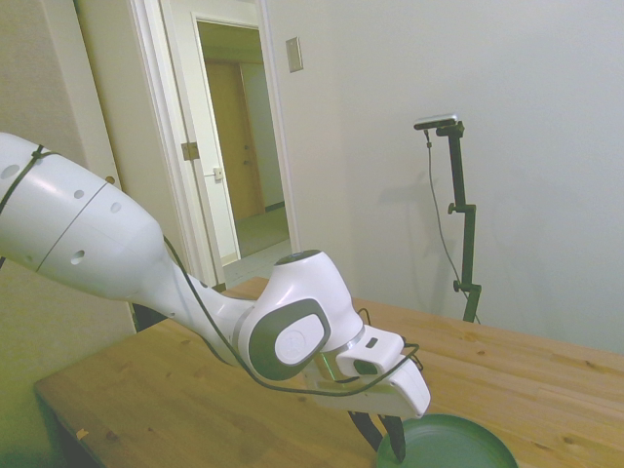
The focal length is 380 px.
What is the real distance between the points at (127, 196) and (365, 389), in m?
0.396
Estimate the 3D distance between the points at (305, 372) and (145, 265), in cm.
32.3
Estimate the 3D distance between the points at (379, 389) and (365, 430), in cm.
10.9
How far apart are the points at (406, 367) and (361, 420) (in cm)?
14.4
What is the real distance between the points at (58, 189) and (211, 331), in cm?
27.1
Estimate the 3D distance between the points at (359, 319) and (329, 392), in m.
0.139
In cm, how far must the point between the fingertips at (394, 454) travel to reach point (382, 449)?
1.9
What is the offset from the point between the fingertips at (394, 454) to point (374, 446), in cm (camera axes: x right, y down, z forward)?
-2.9, -1.2, 0.2
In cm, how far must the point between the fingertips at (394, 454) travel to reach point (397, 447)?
4.0
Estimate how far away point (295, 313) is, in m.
0.460
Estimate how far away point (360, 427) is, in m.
0.589
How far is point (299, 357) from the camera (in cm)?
45.5
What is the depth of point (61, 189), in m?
0.344
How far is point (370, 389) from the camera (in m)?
0.533
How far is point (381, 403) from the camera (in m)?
0.526
